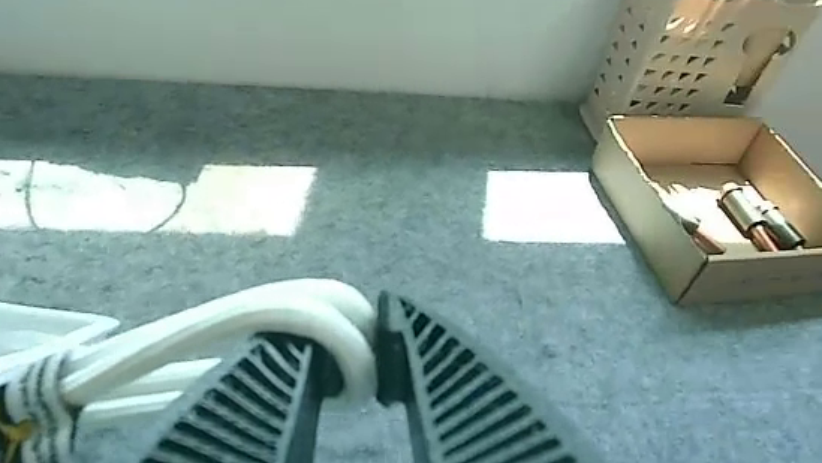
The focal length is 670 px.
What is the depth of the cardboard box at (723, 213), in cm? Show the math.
Actual span: about 17.5 cm
Opposite edges: (639, 117), (794, 294)
Apparent span = sqrt((794 - 639)^2 + (294 - 117)^2) = 235 px
Depth = focal length * actual span / apparent span = 670 * 17.5 / 235 = 49.9 cm
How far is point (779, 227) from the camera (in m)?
0.52
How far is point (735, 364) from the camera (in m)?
0.43
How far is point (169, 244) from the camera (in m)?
0.43
